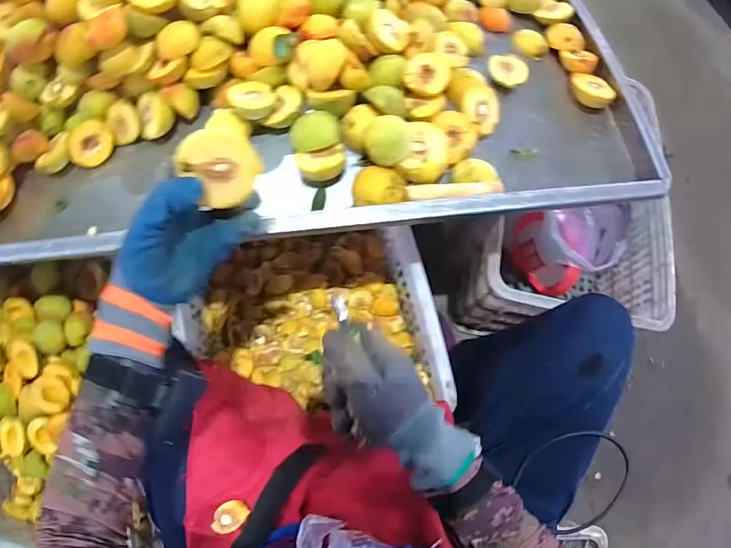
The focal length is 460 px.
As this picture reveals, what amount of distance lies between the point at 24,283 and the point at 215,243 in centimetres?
53.2

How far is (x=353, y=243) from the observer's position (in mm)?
817

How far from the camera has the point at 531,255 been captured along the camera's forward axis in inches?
33.27

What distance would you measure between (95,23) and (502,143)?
0.549 meters

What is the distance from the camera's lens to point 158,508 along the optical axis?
1.451 ft

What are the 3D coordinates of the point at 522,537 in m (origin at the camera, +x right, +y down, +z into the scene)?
(0.130, 0.209, 0.310)

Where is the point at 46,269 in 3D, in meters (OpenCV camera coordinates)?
(-0.532, 0.002, 0.644)

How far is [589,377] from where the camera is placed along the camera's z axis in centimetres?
42.4

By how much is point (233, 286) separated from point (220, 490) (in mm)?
408

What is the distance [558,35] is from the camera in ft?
2.057

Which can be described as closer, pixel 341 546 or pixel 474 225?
pixel 341 546

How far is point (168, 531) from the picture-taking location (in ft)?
1.421

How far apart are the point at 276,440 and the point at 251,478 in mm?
61

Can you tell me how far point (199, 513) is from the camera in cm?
42.4

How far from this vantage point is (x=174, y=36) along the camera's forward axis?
0.491 meters

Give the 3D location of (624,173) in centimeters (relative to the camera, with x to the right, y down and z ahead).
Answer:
(37.5, -13.3, 57.6)

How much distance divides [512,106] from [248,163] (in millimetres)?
440

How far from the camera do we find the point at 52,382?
557 mm

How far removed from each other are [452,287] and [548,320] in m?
0.434
